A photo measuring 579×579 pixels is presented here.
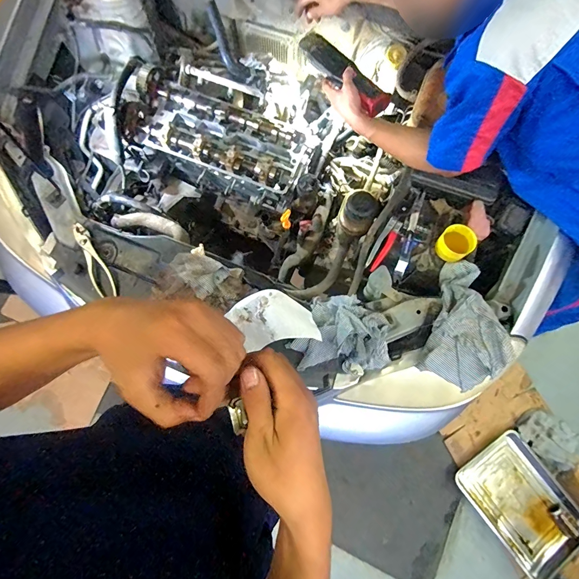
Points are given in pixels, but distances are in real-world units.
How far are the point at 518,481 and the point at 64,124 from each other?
2157 millimetres

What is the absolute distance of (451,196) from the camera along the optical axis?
795mm

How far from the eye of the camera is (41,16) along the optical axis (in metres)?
0.879

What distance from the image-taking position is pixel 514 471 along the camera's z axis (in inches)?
56.14

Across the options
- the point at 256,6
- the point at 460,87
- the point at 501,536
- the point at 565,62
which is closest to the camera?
the point at 565,62

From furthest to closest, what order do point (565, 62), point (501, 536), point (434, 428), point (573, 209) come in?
point (501, 536)
point (434, 428)
point (573, 209)
point (565, 62)

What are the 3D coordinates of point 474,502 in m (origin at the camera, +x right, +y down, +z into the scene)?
(0.783, 0.904, 1.405)

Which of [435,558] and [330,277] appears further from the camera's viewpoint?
[435,558]

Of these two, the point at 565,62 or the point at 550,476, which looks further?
the point at 550,476

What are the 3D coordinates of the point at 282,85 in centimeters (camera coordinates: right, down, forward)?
(-1.9, -58.4, 95.0)

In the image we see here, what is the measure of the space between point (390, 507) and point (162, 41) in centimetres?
193.1

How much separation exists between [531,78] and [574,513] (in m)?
1.766

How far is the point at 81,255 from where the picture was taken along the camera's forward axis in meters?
0.794

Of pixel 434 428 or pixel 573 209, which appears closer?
pixel 573 209

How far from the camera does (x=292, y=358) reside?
756 millimetres

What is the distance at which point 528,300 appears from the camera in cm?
70.6

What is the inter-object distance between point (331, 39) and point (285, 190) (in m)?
0.485

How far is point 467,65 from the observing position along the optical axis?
1.643ft

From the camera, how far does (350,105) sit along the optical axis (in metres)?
0.732

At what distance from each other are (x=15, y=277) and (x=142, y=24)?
80.8 centimetres

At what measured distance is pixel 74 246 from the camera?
806 mm

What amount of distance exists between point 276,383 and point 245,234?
3.298 ft

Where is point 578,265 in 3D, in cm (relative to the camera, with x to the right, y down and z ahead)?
(63.8, -5.3, 73.2)
